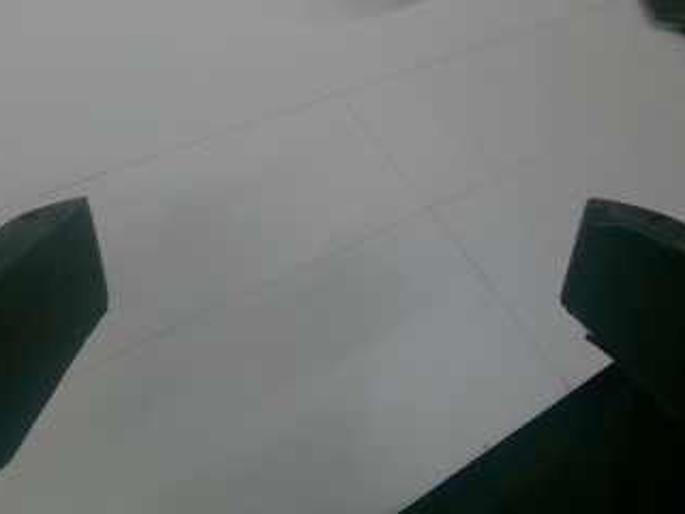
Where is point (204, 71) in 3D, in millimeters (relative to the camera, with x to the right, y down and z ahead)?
(-83, -111, 272)

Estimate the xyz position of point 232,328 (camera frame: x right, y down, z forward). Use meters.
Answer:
(-0.049, 0.031, 0.201)

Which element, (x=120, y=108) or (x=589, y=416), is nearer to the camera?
(x=589, y=416)

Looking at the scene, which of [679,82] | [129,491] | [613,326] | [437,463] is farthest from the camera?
[679,82]

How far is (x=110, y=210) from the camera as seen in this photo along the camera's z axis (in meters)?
0.22

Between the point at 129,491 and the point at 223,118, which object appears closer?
the point at 129,491

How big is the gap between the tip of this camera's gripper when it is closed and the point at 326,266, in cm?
11.7

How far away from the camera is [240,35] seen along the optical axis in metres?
0.29

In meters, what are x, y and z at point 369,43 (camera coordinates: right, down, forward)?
(0.017, -0.141, 0.308)

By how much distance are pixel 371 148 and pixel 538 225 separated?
9.9 centimetres

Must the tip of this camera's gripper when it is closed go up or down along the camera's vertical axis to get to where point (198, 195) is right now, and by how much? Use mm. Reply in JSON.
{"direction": "up", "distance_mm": 26}

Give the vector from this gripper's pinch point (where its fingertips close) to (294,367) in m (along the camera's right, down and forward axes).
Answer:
(-0.017, 0.052, 0.090)

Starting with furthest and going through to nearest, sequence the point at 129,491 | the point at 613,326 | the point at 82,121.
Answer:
the point at 82,121 → the point at 129,491 → the point at 613,326

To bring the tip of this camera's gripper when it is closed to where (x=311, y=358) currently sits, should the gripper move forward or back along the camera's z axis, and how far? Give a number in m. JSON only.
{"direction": "forward", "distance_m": 0.093}

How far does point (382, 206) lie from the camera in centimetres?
24.7

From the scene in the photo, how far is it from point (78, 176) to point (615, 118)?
32.1 centimetres

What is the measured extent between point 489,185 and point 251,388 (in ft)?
0.56

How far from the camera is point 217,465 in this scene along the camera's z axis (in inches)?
6.85

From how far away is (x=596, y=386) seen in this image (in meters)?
0.22

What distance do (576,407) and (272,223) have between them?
0.528ft

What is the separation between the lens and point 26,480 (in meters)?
0.16

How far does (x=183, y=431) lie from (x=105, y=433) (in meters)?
0.03

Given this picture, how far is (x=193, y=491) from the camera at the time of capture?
168 mm

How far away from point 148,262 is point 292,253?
6.7 centimetres

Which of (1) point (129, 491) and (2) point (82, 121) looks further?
(2) point (82, 121)

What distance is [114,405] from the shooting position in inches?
6.97

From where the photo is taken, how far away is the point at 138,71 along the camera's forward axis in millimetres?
263
